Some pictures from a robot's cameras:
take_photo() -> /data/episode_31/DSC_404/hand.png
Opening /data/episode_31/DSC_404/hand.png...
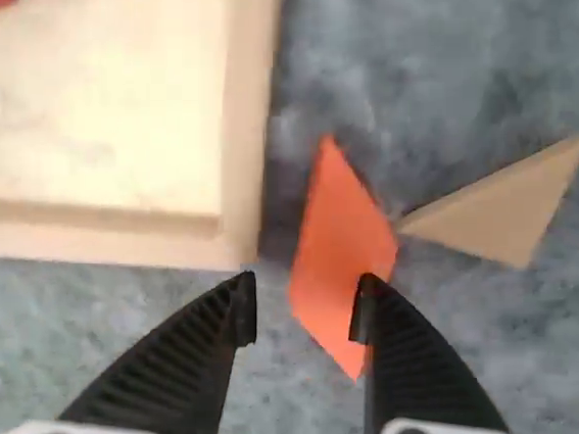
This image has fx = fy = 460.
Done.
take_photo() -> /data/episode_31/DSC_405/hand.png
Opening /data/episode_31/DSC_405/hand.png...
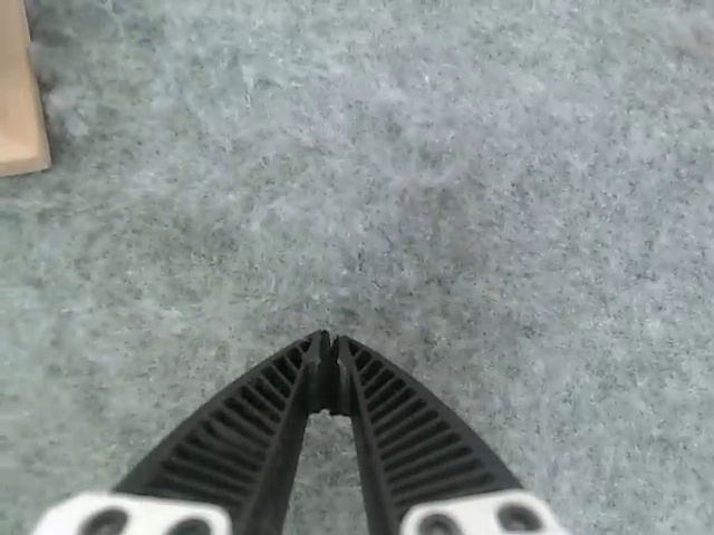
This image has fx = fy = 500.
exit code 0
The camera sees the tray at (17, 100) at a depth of 14 centimeters.
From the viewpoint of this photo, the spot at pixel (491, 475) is 8 centimeters away.
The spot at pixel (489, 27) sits 20 centimeters from the camera.
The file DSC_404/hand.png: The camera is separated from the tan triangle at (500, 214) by 11 centimeters.
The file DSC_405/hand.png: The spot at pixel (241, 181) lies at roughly 16 centimeters from the camera.
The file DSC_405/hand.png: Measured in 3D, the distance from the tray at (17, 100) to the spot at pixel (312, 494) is 14 centimeters.
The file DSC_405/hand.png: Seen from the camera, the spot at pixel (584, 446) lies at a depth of 16 centimeters.
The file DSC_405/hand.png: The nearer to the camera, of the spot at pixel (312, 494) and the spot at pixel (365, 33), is the spot at pixel (312, 494).
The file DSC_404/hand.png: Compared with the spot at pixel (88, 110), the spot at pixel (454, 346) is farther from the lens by 3 centimeters.
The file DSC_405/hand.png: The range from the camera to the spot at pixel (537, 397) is 16 centimeters.
